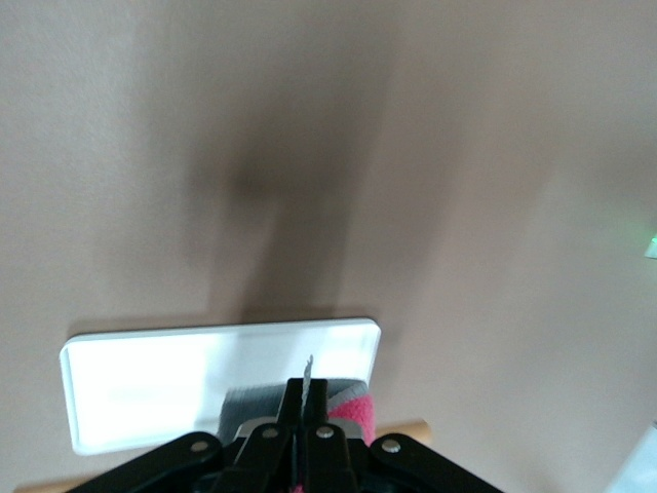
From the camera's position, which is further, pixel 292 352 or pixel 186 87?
pixel 292 352

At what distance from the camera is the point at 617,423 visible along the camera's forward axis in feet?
1.962

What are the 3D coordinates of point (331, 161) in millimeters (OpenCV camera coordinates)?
(0, -62, 276)

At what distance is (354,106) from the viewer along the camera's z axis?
265 millimetres

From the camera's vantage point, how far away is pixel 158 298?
10.93 inches

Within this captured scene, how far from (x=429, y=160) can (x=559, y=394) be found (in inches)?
15.62

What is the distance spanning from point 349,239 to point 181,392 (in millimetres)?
181

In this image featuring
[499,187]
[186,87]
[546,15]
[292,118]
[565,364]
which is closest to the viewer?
[186,87]

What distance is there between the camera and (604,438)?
0.607 metres

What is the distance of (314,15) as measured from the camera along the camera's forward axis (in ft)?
0.768

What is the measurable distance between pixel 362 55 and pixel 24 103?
193 millimetres

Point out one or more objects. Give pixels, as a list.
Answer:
- cloth [349,413]

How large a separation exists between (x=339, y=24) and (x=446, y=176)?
5.37 inches

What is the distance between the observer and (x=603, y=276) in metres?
0.433

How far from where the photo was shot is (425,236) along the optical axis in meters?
0.331

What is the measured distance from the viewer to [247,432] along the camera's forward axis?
12.3 cm

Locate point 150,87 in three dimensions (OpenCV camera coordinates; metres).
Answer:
(-0.102, -0.092, 0.223)

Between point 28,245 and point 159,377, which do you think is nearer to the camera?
point 28,245
